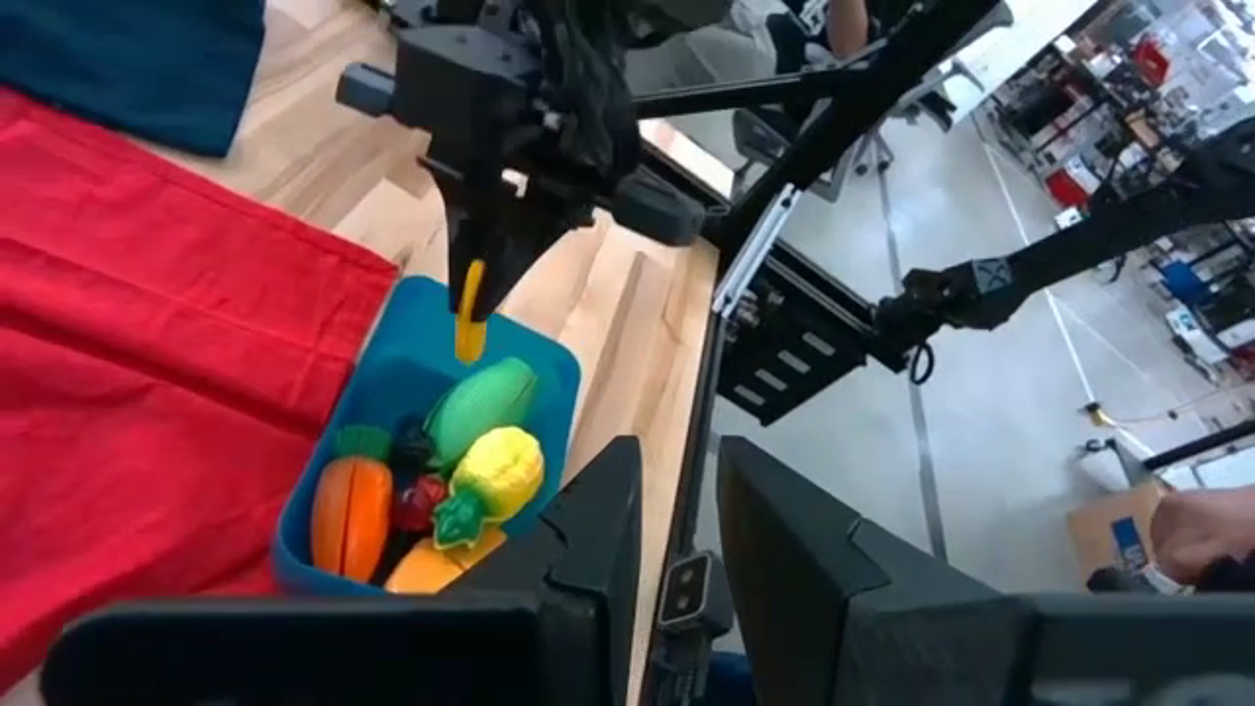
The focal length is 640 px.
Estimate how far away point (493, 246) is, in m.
0.308
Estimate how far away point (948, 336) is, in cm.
330.1
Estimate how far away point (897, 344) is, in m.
0.783
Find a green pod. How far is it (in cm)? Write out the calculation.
Pixel: (485, 403)
Endpoints: (432, 440), (533, 376)
Span in pixels = sqrt((533 - 432)^2 + (440 - 376)^2) = 120 px
Physical span ≈ 7.4 cm
Distance from the camera = focal length * physical span / span in pixels = 640 * 7.4 / 120 = 39.5 cm
